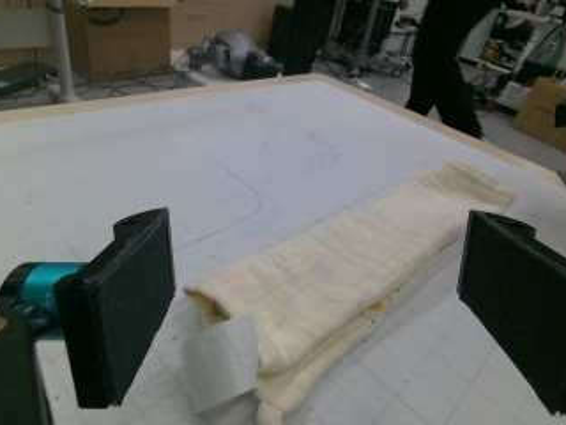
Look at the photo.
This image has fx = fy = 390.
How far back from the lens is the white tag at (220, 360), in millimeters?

roughly 161 millimeters

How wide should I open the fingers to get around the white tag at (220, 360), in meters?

roughly 0.033 meters

